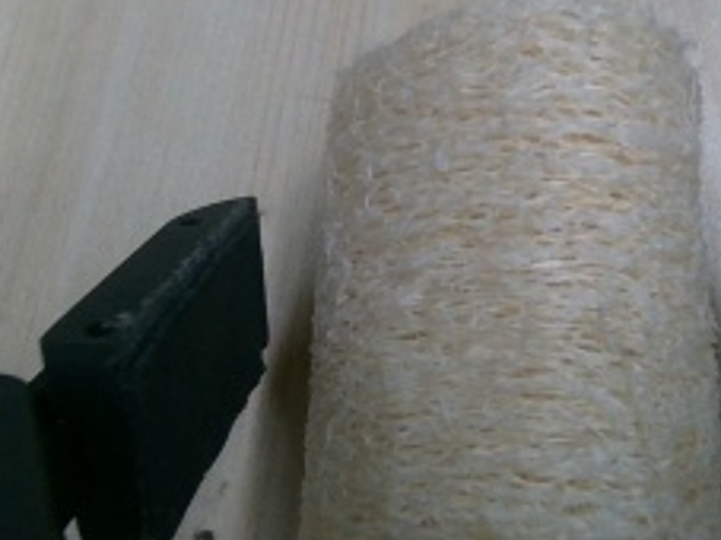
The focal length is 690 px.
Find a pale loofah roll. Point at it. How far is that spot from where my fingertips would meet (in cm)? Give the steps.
Where the fingertips would meet: at (525, 239), depth: about 11.4 cm
Pale loofah roll: at (516, 452), depth: about 6.1 cm
Ahead = object depth - fingertip depth = 6.1 - 11.4 = -5.3 cm
Right of the fingertips: about -0.5 cm
Down from the fingertips: about 1.5 cm
Straight-line distance = sqrt(ahead^2 + right^2 + down^2) = sqrt((-5.3)^2 + (-0.5)^2 + 1.5^2) = 5.5 cm
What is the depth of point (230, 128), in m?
0.12
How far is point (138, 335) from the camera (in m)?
0.06
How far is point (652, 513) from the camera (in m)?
0.06
